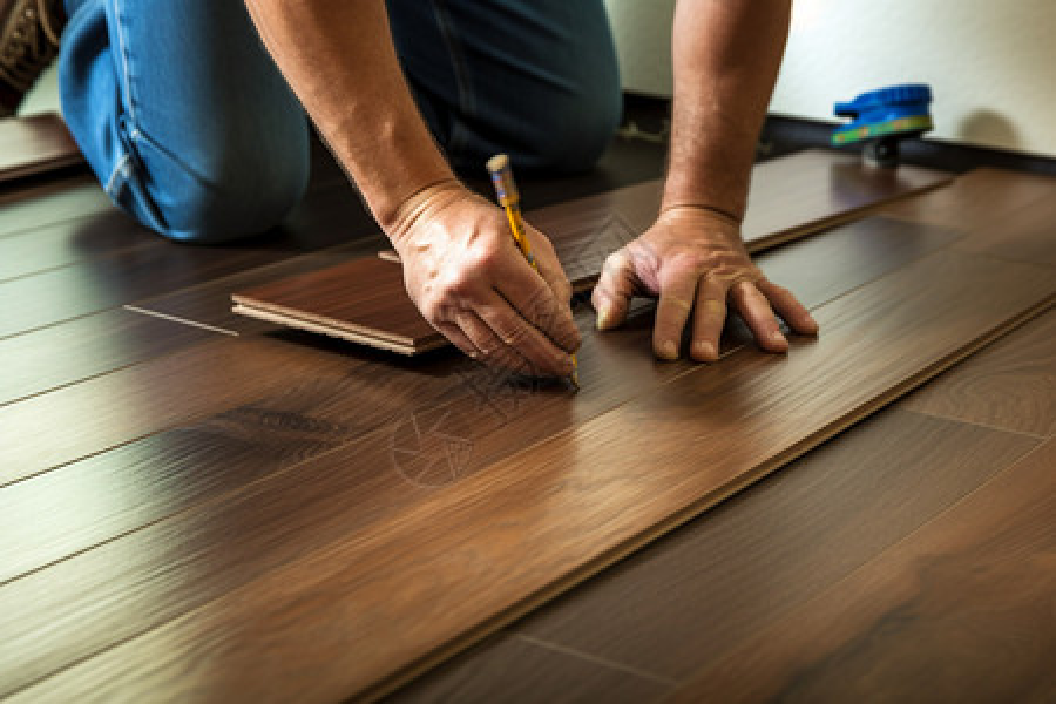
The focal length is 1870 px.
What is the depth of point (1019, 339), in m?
1.375
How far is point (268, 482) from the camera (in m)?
1.182
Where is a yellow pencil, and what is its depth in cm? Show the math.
Location: (515, 219)
Endpoints: (493, 158), (578, 386)
Size in pixels = √((578 − 493)² + (386 − 158)²) = 243 px
Real size ≈ 15.7 cm
Distance from the camera = focal length × real size / size in pixels = 1870 × 15.7 / 243 = 120.8 cm
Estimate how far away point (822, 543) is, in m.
1.106
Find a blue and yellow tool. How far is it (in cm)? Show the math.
Location: (885, 120)
Endpoints: (834, 144), (930, 97)
Size in pixels = √((930 − 834)² + (144 − 97)²) = 107 px
Real size ≈ 10.8 cm
Distance from the camera = focal length × real size / size in pixels = 1870 × 10.8 / 107 = 188.7 cm
